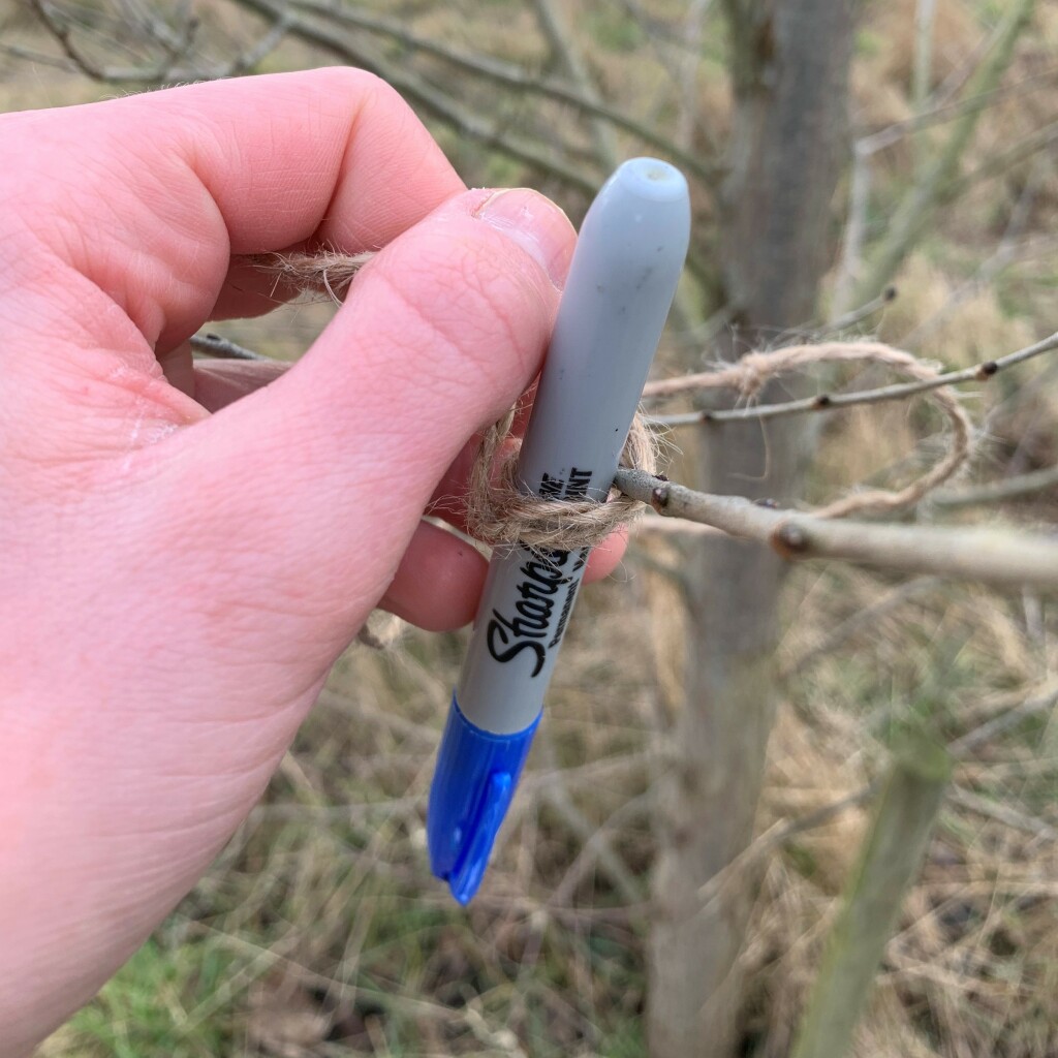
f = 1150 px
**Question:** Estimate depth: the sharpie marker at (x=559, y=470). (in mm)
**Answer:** I'd say 190mm.

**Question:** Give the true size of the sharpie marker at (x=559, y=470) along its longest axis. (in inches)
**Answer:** Best guess, 4.9in.

